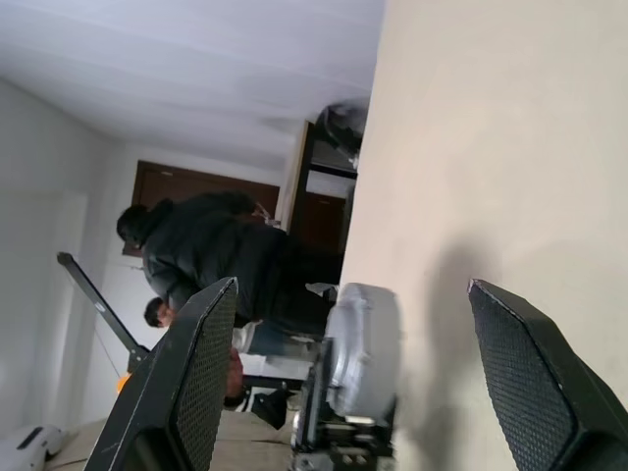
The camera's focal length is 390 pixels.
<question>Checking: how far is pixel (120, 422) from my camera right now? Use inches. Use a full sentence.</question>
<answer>The depth of pixel (120, 422) is 2.4 in.</answer>
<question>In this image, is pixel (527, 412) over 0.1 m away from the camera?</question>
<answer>Nope.</answer>
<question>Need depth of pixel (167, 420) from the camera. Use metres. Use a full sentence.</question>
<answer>Pixel (167, 420) lies at roughly 0.061 m from the camera.</answer>
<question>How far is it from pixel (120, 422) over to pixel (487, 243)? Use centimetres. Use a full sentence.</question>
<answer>The direct distance between pixel (120, 422) and pixel (487, 243) works out to 25.0 cm.</answer>
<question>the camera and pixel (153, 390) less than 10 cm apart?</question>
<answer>Yep.</answer>
